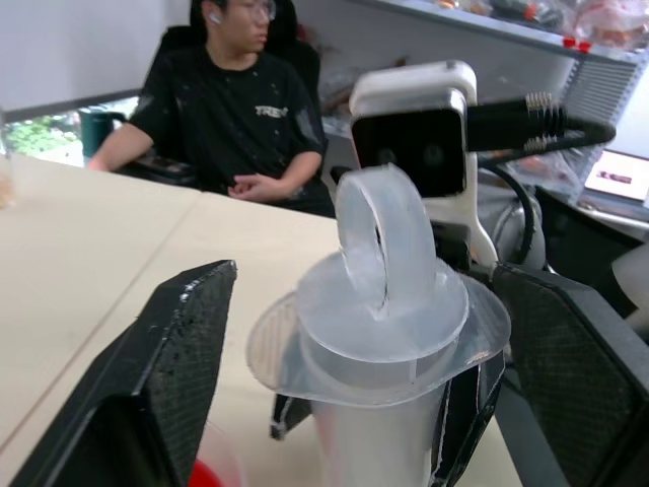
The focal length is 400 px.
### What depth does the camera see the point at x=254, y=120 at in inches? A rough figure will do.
About 42 inches.

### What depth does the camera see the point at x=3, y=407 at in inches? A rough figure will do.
About 11 inches.

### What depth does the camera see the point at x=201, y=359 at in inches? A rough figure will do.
About 3 inches.

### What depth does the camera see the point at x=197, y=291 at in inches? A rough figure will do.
About 3 inches.

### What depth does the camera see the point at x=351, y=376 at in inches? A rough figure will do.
About 4 inches.

